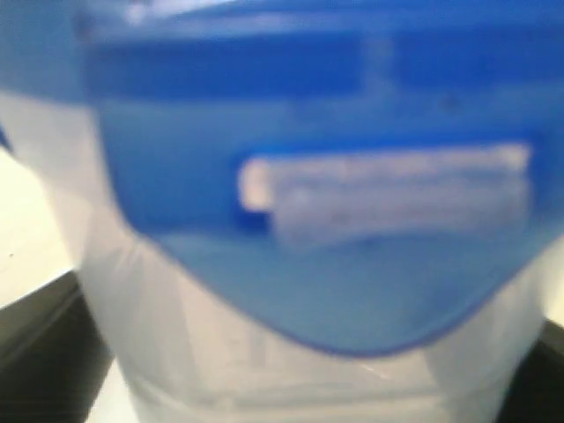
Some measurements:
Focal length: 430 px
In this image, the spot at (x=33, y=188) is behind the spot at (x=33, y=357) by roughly 29.0cm.
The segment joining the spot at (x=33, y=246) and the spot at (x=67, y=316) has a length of 24.3cm.
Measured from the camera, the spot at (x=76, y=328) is 9.0cm away.
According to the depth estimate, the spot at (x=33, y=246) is 29.5cm from the camera.
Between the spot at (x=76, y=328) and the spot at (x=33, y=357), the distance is 1.4cm.
